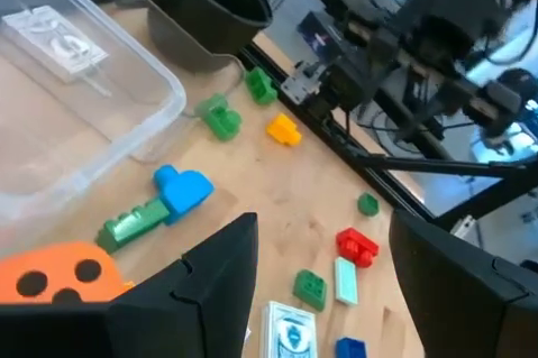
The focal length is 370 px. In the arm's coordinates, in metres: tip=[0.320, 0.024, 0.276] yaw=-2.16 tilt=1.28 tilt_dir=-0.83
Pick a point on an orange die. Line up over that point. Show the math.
Orange die: at (51, 274)
Where the gripper would land: below the image
Error right in the image ~ -0.051 m
Error up in the image ~ 0.055 m
Image right, in the arm's axes = (cos(yaw), sin(yaw)) = (cos(-2.16), sin(-2.16)) = (-0.556, -0.831)
Image up, in the arm's axes = (-sin(yaw), cos(yaw)) = (0.831, -0.556)
Move = error right * image right + error up * image up = -0.051 * (-0.556, -0.831) + 0.055 * (0.831, -0.556) = (0.074, 0.012) m
Goal = tip + move = (0.320, 0.024) + (0.074, 0.012) = (0.394, 0.036) m
Length of the move = sqrt(0.074**2 + 0.012**2) = 0.075 m
Lined up before the move (within 0.02 m)? 0.075 >= 0.02, so no
